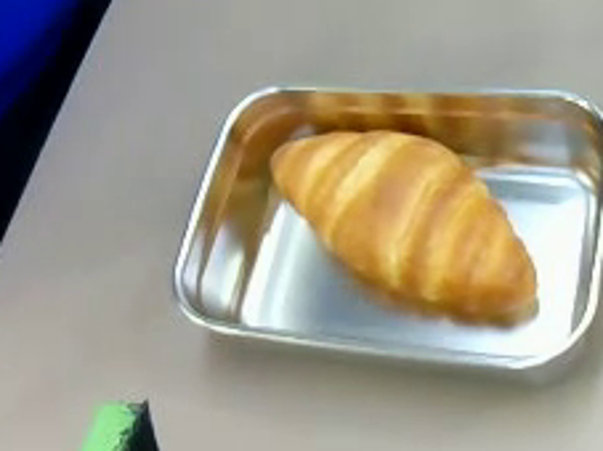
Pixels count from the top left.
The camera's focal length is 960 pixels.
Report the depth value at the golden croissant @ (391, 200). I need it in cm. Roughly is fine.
~42 centimetres.
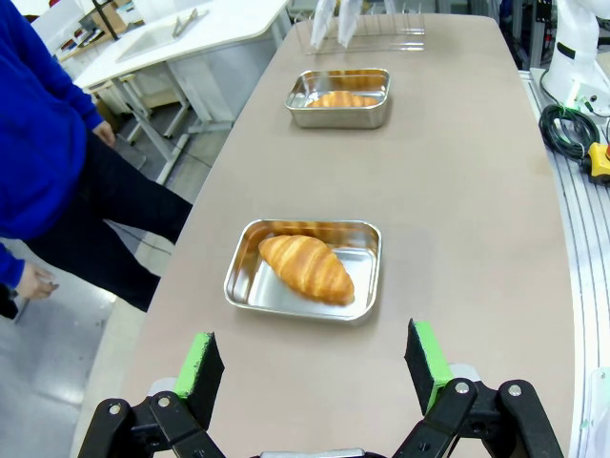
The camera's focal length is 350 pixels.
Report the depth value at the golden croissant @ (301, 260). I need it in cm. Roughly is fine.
~42 centimetres.
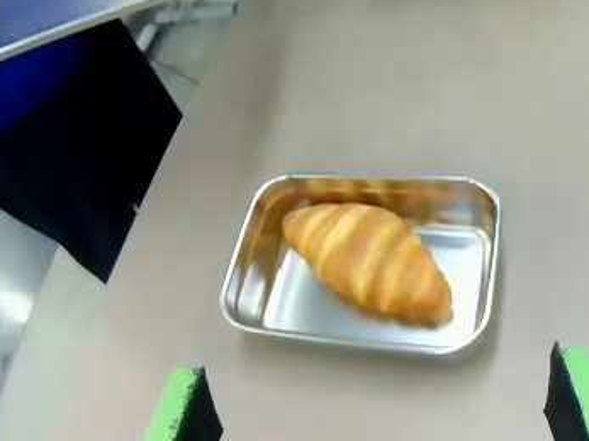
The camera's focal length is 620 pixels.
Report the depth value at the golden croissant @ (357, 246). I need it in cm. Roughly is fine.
~42 centimetres.
